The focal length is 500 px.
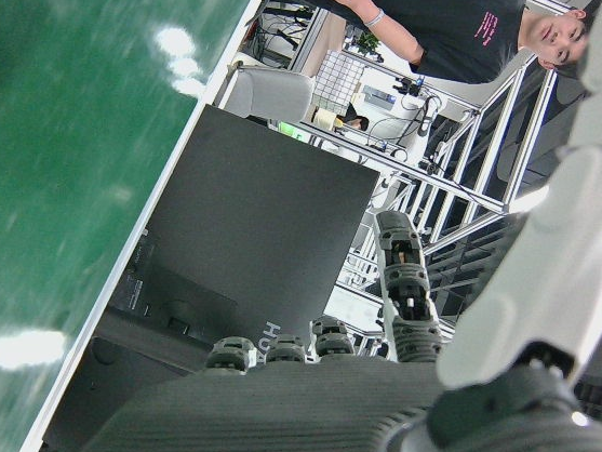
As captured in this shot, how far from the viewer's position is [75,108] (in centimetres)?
14.3

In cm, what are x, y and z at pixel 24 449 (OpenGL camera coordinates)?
(-13.6, -11.0, -24.3)

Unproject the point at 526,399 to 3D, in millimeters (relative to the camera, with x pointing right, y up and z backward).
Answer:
(30, -23, -65)

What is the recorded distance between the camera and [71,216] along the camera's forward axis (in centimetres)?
17.5

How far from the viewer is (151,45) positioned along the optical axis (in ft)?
0.590

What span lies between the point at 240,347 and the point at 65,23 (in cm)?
11.0

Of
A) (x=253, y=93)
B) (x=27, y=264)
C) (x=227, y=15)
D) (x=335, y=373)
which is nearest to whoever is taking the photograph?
(x=335, y=373)

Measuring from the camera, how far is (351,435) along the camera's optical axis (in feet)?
0.260

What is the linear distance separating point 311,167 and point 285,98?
164.2cm

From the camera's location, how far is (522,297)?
7.0 centimetres

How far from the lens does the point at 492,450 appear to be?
6.2cm

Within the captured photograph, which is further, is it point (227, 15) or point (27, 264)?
point (227, 15)

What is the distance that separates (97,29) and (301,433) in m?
0.117

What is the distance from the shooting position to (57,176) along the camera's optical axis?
151 mm

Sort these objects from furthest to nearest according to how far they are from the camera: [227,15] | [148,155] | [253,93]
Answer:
[253,93] → [227,15] → [148,155]

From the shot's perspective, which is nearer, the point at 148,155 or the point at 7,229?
the point at 7,229

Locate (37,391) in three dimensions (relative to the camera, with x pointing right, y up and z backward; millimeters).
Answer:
(-120, -75, -225)

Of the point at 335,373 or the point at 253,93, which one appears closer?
the point at 335,373

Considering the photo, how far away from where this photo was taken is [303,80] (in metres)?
2.011

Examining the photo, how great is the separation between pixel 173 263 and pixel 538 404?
0.591 m

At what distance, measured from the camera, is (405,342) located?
178 mm

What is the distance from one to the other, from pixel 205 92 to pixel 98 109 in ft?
0.445

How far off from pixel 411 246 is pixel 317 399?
4.79 inches
